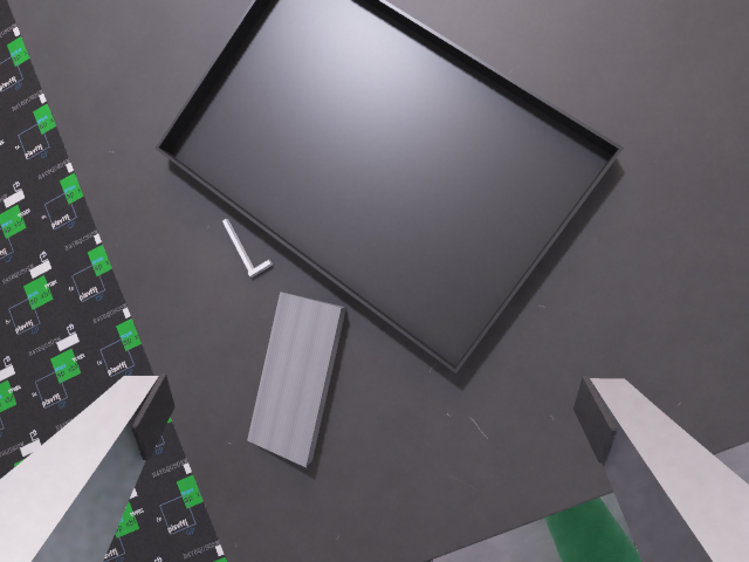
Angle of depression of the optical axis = 80 deg
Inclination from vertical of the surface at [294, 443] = 73 deg
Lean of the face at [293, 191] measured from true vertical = 90 deg
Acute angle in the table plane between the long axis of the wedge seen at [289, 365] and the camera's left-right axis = 77 deg
